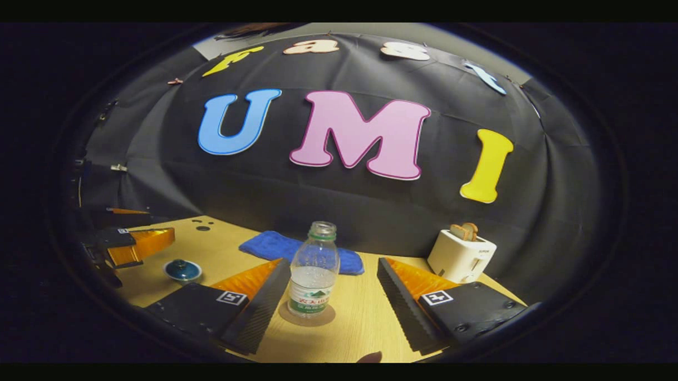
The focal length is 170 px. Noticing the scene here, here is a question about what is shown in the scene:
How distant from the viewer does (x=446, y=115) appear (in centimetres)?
41.1

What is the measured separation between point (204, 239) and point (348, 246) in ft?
1.58

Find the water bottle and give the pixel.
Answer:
(314,271)

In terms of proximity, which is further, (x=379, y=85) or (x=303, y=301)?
(x=379, y=85)

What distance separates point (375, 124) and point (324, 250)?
0.41 m

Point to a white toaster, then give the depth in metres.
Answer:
[461, 255], 0.336 metres

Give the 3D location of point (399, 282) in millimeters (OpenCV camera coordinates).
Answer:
(42, 69, 91)

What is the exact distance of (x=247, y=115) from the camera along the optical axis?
440mm

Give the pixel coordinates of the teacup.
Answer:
(182, 270)

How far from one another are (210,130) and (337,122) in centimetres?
47.6

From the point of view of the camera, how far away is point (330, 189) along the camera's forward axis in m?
0.50

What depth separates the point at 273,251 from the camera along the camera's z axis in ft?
1.31

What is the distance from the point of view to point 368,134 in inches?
17.70

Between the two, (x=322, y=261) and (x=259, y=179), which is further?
(x=259, y=179)

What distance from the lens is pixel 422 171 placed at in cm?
46.5

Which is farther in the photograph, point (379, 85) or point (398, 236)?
point (398, 236)

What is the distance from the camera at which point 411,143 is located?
1.465ft

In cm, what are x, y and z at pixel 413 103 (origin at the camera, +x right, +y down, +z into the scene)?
(23.4, -32.2, 41.5)

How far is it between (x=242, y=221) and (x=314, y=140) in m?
0.42

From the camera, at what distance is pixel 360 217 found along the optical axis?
51.3 centimetres
